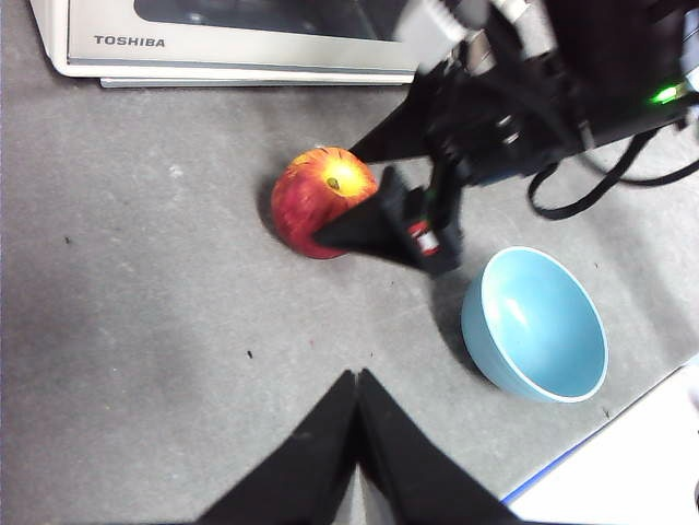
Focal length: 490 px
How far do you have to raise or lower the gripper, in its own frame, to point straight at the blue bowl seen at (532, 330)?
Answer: 5 inches down
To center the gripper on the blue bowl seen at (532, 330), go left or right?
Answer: right
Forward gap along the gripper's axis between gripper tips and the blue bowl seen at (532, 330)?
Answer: 11 inches
